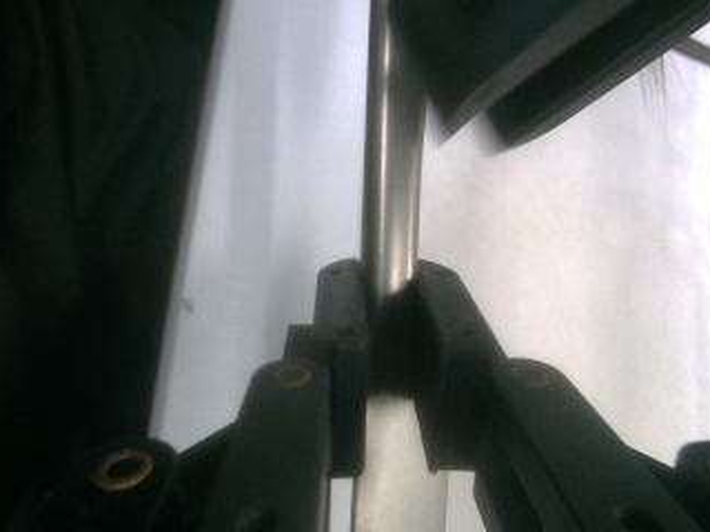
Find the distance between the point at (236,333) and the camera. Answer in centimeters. 12.5 cm.
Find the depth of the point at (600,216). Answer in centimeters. 19.6 cm.
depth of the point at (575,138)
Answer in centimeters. 19.5 cm.
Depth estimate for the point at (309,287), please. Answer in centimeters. 13.6 cm.
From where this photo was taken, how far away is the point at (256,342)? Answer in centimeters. 12.7 cm.
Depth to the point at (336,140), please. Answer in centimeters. 14.6 cm.
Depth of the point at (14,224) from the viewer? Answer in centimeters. 13.9 cm.
